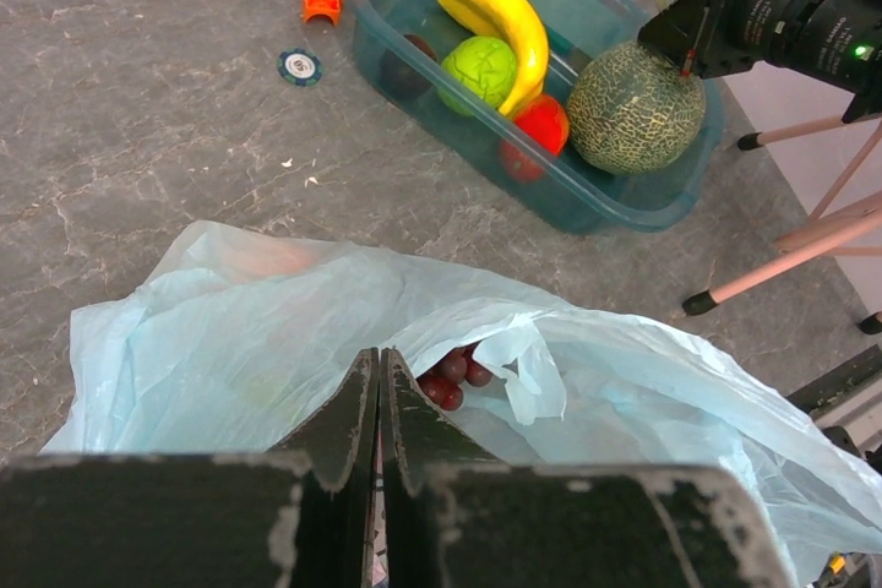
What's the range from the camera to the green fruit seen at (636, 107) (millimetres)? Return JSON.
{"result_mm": 448}
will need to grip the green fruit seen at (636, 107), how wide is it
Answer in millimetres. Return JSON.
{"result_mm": 112}
